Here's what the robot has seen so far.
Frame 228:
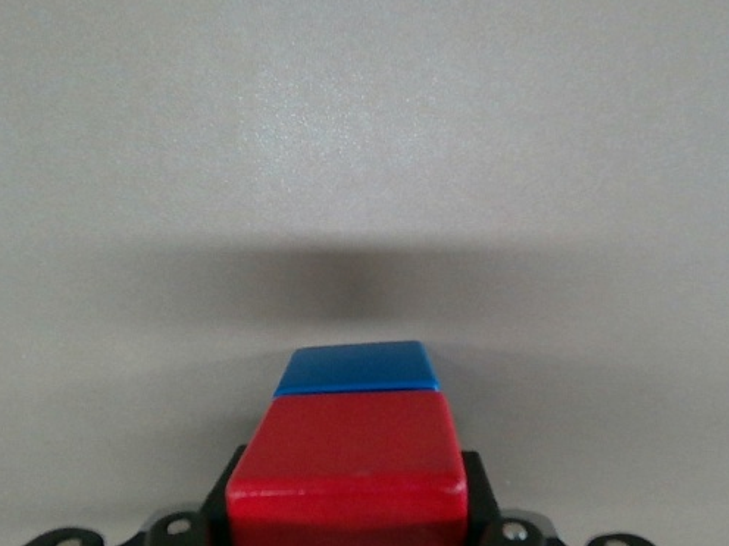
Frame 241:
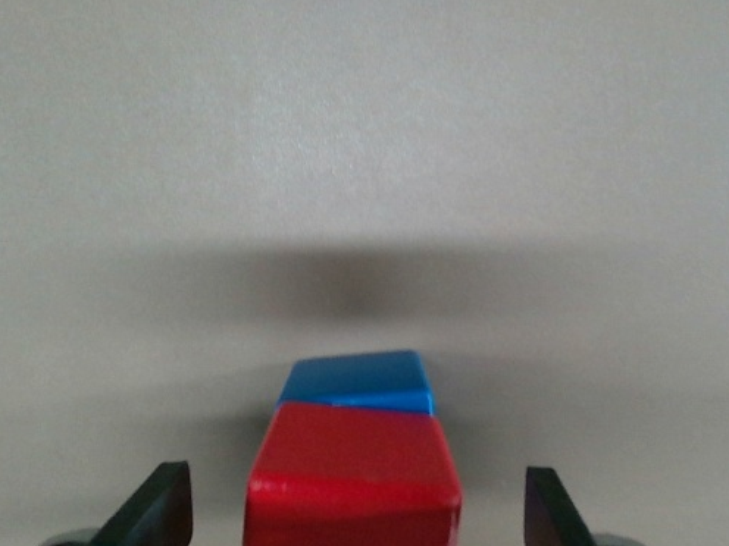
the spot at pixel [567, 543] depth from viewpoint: 0.11 m
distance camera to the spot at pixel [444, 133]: 0.21 m
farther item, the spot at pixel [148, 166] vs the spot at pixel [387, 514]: The spot at pixel [148, 166]
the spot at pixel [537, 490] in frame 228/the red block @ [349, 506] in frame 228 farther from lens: The spot at pixel [537, 490] in frame 228
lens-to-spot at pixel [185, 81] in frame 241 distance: 0.21 m
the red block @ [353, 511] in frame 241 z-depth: 0.13 m
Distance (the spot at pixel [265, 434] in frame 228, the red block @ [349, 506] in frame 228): 0.03 m
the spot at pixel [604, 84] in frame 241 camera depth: 0.21 m
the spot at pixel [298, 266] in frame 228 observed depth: 0.21 m
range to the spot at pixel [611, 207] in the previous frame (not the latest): 0.21 m
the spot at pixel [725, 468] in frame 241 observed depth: 0.23 m
